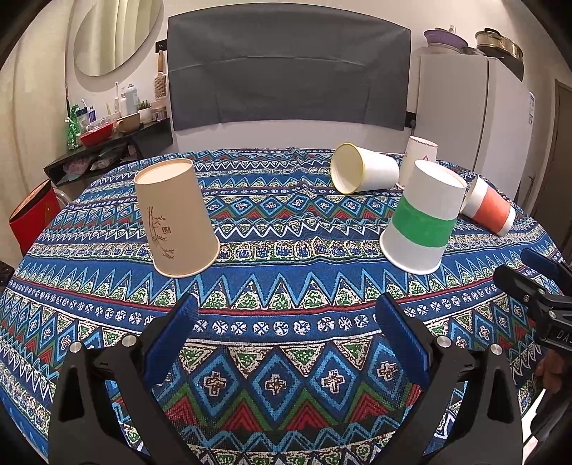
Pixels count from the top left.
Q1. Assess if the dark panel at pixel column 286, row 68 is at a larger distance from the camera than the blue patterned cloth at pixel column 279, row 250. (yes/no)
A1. yes

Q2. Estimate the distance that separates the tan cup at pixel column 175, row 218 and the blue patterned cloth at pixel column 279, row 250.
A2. Looks like 0.098 m.

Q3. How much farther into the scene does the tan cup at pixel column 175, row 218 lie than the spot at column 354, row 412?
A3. The gap is 0.059 m.

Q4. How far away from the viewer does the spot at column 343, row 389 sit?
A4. About 0.104 m from the camera.

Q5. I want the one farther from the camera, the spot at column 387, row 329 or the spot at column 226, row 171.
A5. The spot at column 226, row 171.

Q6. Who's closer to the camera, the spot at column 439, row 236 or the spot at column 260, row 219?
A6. That's the spot at column 439, row 236.

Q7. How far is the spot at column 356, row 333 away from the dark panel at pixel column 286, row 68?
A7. About 1.002 m apart.

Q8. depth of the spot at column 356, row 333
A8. 0.137 m from the camera.

